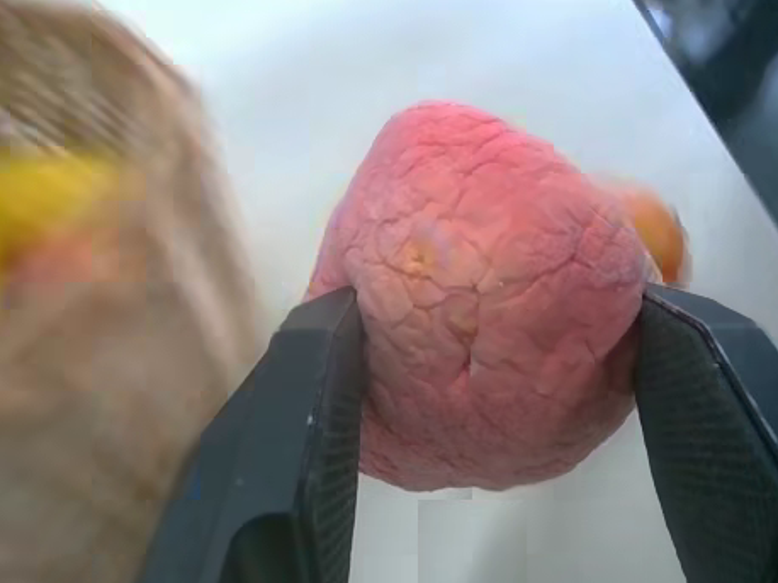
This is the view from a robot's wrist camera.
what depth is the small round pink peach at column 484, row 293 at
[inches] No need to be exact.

3

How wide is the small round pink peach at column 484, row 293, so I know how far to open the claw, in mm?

48

